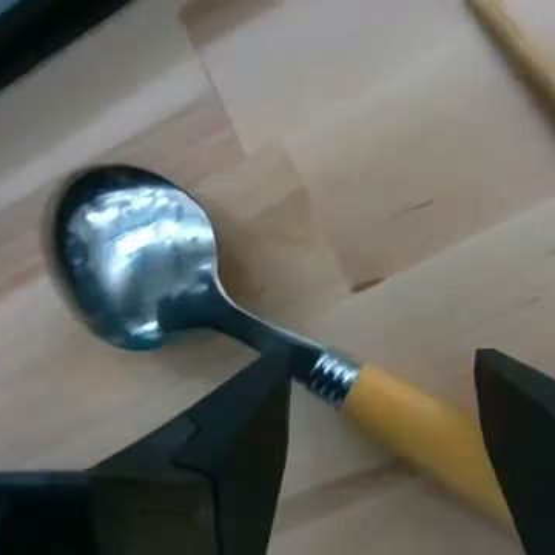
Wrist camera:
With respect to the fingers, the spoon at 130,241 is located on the left.
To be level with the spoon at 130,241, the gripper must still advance 16 mm.
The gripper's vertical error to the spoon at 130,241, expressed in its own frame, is 25 mm up.
